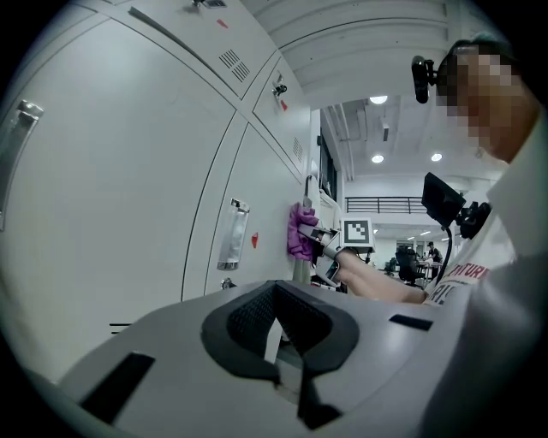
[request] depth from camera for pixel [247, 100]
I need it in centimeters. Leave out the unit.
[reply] 19.4
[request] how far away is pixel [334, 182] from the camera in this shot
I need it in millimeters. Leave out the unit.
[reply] 4766
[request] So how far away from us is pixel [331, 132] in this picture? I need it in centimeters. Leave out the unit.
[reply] 347.6
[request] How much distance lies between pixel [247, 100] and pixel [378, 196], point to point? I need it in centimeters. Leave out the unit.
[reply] 631.5
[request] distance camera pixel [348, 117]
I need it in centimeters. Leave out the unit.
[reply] 322.1
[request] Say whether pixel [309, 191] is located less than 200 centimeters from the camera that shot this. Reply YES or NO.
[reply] YES
